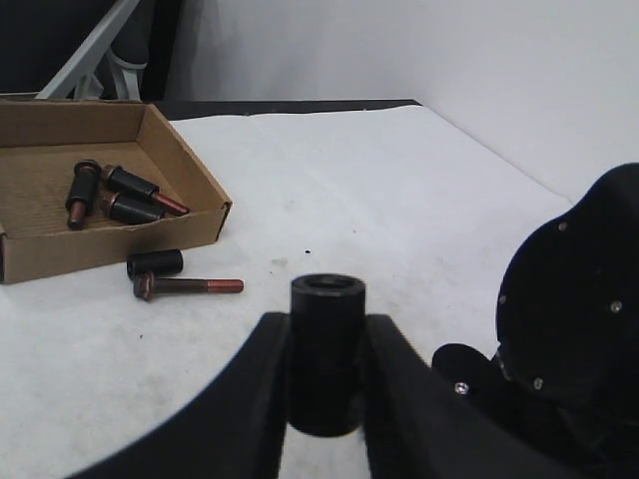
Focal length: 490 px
I'm curious how wide the black sleeve is. Use millimetres.
Answer:
15
The length of the black sleeve is what (millimetres)?
Answer:
36
Depth reading at the black sleeve (millimetres)?
Answer:
106
